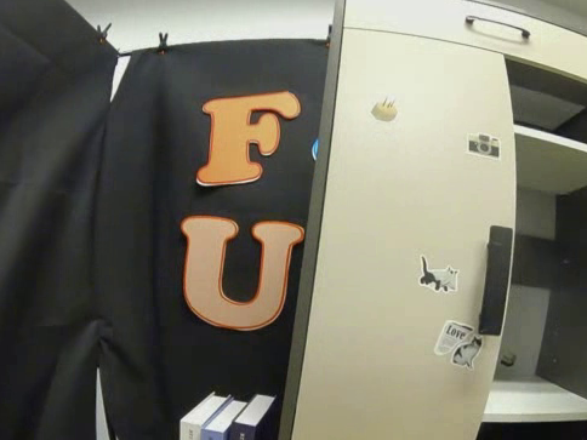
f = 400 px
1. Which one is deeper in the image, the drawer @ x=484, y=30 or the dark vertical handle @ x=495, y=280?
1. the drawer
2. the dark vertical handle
1
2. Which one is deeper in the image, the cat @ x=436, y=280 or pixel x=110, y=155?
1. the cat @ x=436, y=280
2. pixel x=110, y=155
2
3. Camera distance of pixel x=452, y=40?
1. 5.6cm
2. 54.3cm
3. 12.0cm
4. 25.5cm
2
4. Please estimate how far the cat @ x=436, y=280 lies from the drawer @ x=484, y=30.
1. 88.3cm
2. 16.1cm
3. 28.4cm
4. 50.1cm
4
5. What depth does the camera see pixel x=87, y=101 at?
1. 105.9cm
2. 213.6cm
1
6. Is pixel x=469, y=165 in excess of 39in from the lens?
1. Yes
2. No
2
